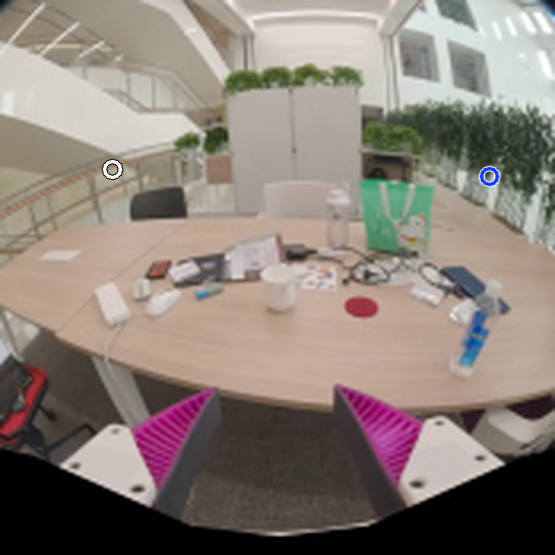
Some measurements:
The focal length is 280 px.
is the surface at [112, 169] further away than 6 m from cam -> no
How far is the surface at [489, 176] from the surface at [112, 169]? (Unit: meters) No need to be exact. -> roughly 5.7 m
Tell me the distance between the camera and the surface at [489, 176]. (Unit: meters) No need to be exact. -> roughly 2.7 m
